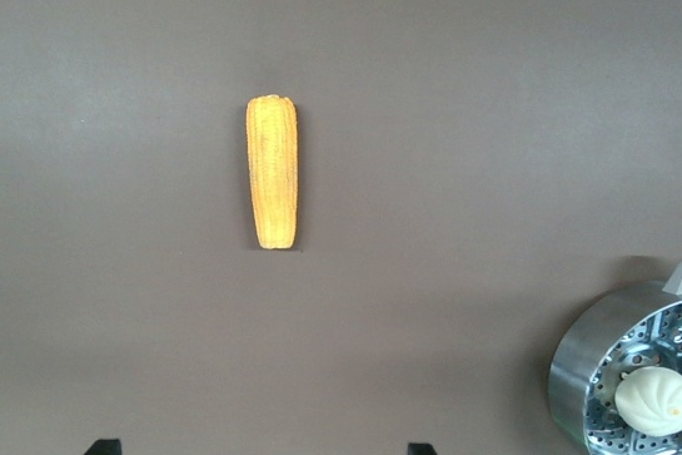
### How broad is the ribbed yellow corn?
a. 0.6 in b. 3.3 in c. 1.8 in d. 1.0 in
c

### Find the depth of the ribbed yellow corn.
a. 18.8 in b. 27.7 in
a

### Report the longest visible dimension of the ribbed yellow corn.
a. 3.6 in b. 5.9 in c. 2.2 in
b

